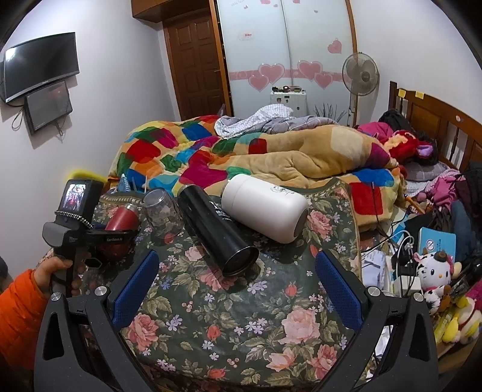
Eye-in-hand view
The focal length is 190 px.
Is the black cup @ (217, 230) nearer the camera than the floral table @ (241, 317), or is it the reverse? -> floral table
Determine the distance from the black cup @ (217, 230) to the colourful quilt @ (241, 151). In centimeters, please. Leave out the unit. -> 56.4
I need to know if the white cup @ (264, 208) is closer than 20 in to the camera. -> yep
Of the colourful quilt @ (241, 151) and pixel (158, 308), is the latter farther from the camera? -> nope
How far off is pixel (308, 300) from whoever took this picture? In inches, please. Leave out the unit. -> 8.7
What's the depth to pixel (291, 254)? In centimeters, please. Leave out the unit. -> 28.6
